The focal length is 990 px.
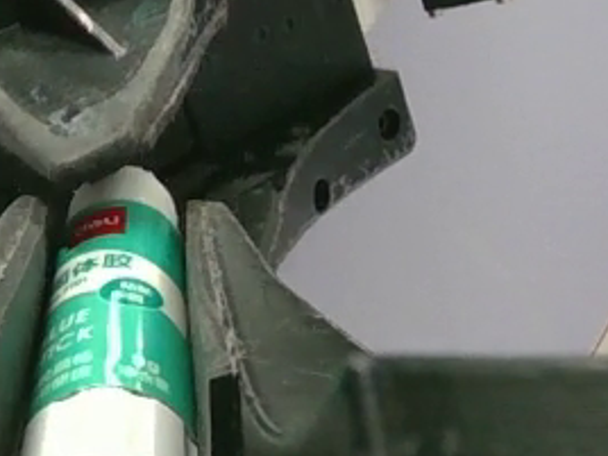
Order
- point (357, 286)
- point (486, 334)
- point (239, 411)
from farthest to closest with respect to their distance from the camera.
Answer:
point (357, 286)
point (486, 334)
point (239, 411)

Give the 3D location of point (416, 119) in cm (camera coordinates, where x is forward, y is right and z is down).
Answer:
(92.0, 10.0, -10.1)

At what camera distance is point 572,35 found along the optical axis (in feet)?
2.620

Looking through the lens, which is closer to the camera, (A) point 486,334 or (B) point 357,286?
(A) point 486,334

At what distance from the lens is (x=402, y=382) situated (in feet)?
0.120

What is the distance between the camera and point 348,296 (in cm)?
97.7

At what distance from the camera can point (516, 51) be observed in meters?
0.839

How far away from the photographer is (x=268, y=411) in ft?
0.244

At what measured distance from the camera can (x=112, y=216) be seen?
0.455 ft

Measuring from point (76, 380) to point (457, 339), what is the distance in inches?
30.79

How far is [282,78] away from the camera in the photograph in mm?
236

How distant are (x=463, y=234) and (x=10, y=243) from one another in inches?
30.38

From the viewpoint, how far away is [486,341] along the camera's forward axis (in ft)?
2.771

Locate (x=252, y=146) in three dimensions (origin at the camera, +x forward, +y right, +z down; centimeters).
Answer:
(23.4, -1.3, -2.0)

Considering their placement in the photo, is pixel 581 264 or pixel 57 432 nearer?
pixel 57 432

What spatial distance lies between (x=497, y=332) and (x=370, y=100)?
0.623 meters

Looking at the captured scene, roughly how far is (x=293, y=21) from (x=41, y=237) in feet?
0.400

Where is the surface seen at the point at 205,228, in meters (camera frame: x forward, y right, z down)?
(0.129, -0.013, 0.000)

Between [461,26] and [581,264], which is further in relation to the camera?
[461,26]

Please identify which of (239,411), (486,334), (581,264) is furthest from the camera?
(486,334)

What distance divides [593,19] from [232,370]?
75.7 cm

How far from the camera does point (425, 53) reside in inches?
36.06

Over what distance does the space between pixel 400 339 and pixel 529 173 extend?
7.75 inches
